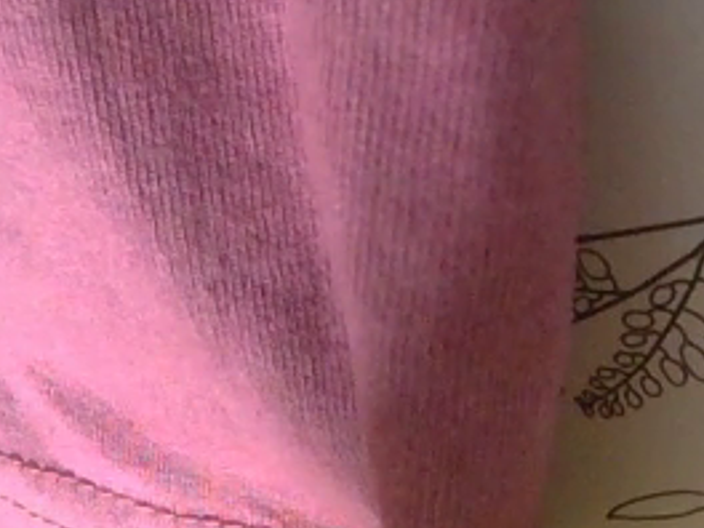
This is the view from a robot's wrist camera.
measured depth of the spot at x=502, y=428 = 7.3 cm.
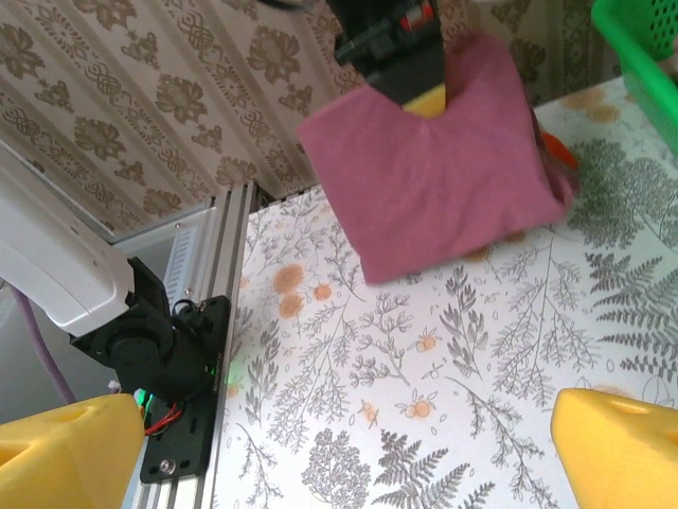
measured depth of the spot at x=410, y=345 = 37.1 cm.
